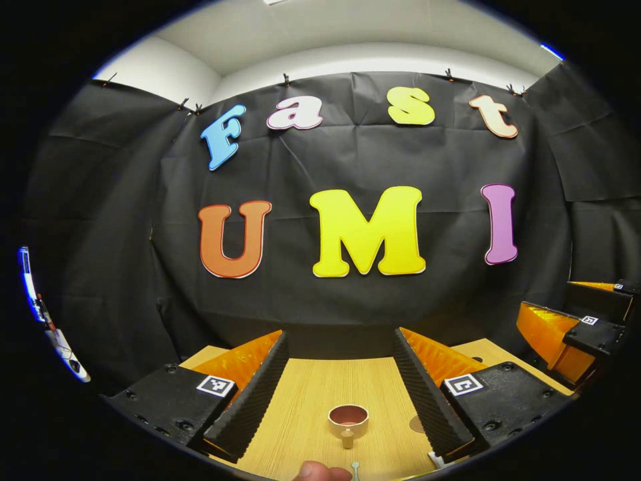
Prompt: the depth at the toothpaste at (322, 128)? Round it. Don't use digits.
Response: Toothpaste not found

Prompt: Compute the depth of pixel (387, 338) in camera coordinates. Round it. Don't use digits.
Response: Fifty-five centimetres

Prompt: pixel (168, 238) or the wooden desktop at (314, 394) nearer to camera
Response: The wooden desktop at (314, 394)

